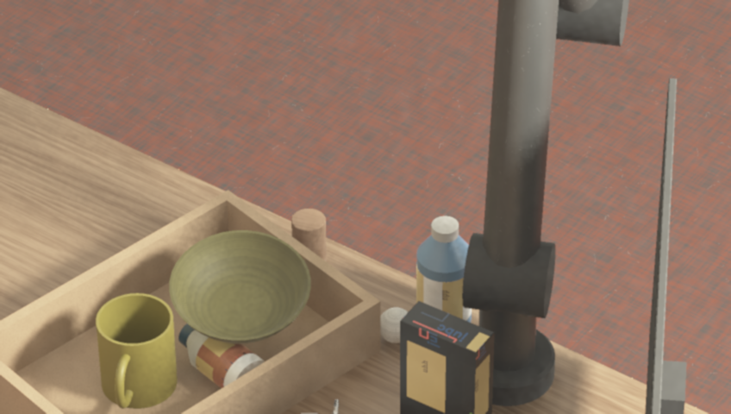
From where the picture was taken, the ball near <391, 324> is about 337 cm away.
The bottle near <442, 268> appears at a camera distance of 334 cm.
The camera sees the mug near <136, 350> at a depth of 325 cm.
